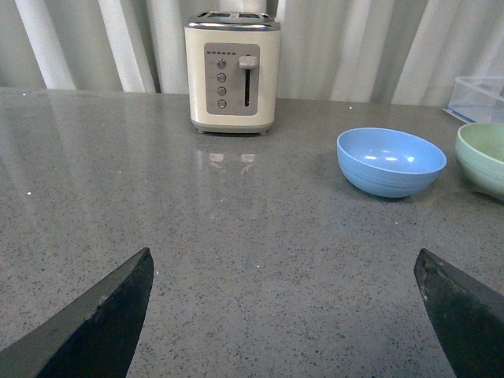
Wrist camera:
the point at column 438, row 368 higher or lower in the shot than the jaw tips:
lower
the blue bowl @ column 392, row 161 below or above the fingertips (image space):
above
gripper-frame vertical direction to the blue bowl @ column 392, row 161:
down
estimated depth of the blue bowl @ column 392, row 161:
48 centimetres
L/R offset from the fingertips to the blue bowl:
21 centimetres to the right
